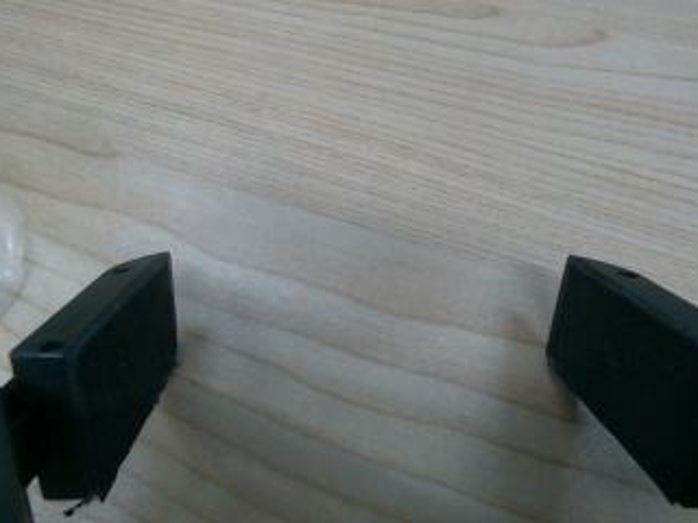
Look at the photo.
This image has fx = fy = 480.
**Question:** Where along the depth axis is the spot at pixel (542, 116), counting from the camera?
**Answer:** Maybe 13.7 cm.

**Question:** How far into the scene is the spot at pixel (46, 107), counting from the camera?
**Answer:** 12.9 cm from the camera.

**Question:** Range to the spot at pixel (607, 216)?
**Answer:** 12.3 cm or so.

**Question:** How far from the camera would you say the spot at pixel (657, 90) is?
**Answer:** The spot at pixel (657, 90) sits about 14.4 cm away.

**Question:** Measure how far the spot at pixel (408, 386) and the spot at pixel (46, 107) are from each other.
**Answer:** Around 12.5 cm.

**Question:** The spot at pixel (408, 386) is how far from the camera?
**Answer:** I'd estimate 10.0 cm.

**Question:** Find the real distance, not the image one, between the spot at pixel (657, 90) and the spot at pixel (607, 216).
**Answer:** The distance is about 5.1 cm.

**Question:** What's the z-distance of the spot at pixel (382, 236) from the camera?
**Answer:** It's 11.6 cm away.

